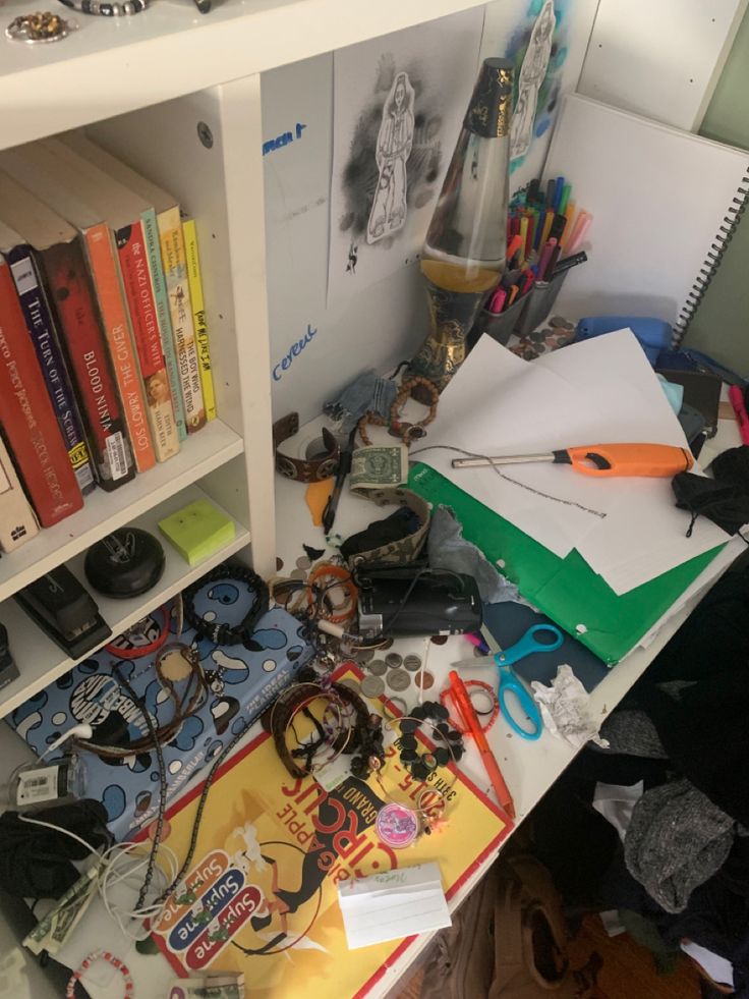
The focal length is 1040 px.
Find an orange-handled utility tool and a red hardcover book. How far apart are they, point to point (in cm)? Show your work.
Orange-handled utility tool: at (603, 460), depth ≈ 106.8 cm
Red hardcover book: at (90, 362), depth ≈ 72.8 cm
Offset in the image plane ≈ 43.8 cm
Depth offset = 106.8 − 72.8 = 34.0 cm
Distance = √(offset in the image plane² + depth offset²) = √(43.8² + 34.0²) = 55.4 cm
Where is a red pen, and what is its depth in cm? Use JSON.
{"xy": [480, 742], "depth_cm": 90.3}
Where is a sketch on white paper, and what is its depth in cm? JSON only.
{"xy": [394, 144], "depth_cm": 99.1}
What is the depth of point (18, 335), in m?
0.679
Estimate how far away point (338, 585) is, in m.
0.982
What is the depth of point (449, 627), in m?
0.941
